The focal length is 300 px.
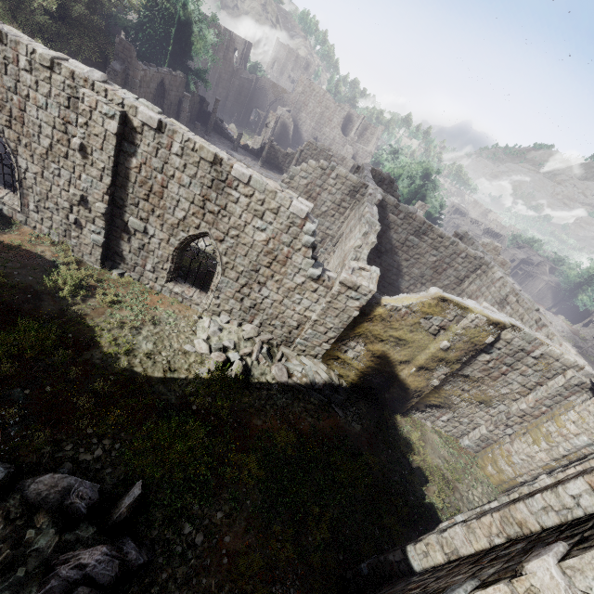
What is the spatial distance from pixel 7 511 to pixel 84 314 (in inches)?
243

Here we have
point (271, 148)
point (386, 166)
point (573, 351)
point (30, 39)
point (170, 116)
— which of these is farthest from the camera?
point (386, 166)

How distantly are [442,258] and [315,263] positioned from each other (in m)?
12.5

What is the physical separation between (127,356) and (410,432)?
11993mm

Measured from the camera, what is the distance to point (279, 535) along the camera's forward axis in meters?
7.88

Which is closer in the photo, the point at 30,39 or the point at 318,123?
the point at 30,39

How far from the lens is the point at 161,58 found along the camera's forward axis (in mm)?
29891

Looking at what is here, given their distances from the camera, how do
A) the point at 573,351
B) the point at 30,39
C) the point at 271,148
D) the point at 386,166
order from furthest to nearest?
the point at 386,166
the point at 271,148
the point at 573,351
the point at 30,39

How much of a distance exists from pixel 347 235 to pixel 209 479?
503 inches

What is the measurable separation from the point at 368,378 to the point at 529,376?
635cm

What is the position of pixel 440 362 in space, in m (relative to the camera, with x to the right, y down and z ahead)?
(5.79, 2.64, 11.98)

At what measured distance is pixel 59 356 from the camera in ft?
29.1

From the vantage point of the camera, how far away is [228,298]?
492 inches

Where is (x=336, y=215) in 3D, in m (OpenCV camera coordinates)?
(2.60, -5.35, 19.58)

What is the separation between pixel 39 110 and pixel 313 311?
37.8 ft

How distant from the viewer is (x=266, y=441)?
984cm

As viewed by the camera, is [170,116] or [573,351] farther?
[170,116]

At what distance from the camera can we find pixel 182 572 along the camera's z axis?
21.4ft

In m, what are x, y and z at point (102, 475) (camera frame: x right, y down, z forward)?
(-4.70, 4.31, 7.17)

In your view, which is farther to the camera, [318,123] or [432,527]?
[318,123]

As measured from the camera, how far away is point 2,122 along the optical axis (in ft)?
33.4

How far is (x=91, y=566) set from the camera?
5.41m

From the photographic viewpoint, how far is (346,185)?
18.4 m
